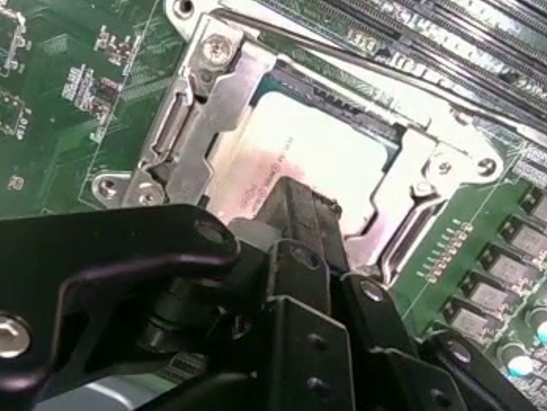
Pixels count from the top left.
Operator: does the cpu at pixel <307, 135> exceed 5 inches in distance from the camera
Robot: yes
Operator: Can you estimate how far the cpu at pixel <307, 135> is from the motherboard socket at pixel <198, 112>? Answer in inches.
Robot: approx 1.2 inches
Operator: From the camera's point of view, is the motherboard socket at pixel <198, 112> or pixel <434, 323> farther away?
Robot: Pixel <434, 323> is the farther one.
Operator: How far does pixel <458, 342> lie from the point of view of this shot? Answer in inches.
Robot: 4.8 inches, roughly.
